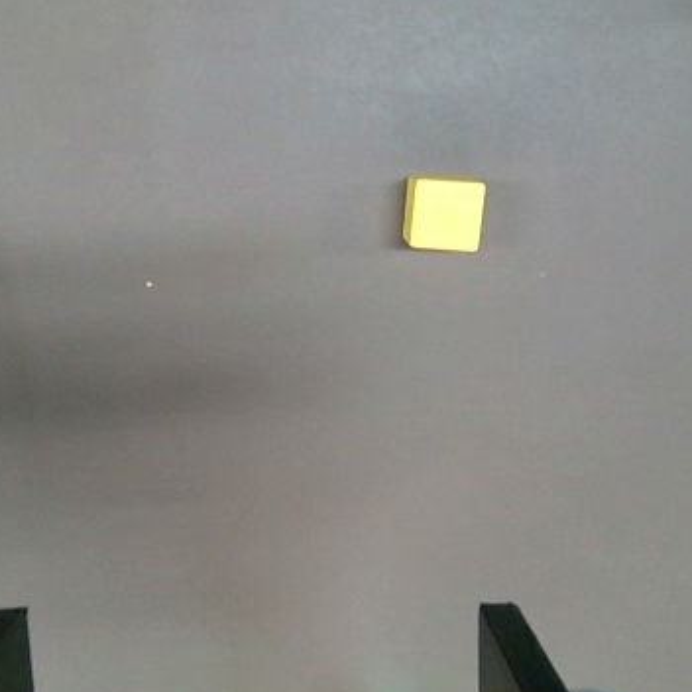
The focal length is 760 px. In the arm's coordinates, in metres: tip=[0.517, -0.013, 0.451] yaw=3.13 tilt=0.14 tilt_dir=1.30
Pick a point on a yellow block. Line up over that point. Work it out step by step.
Yellow block: pixel (443, 207)
Where the gripper would land: (306, 274)
Gap right in the picture ≈ 0.099 m
Gap up in the picture ≈ 0.056 m
Picture right, in the arm's axes = (cos(yaw), sin(yaw)) = (cos(3.13), sin(3.13)) = (-1.000, 0.012)
Picture up, in the arm's axes = (-sin(yaw), cos(yaw)) = (-0.012, -1.000)
Move = gap right × picture right + gap up × picture up = 0.099 × (-1.000, 0.012) + 0.056 × (-0.012, -1.000) = (-0.100, -0.055) m
Goal = tip + move = (0.517, -0.013) + (-0.100, -0.055) = (0.417, -0.068) m
Length of the move = √((-0.100)² + (-0.055)²) = 0.114 m
Already lined up (within 0.02 m)? 0.114 ≥ 0.02, so no
